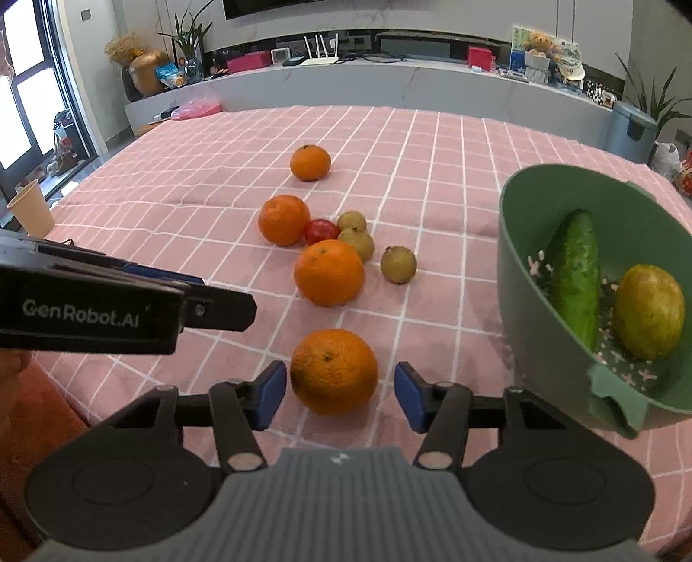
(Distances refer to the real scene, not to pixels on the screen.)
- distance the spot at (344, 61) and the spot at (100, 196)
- 5.0 ft
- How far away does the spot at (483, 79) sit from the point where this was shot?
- 4.0 ft
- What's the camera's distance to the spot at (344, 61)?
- 4.6 ft
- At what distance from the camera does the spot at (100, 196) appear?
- 1.3 ft
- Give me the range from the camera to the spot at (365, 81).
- 4.6 ft
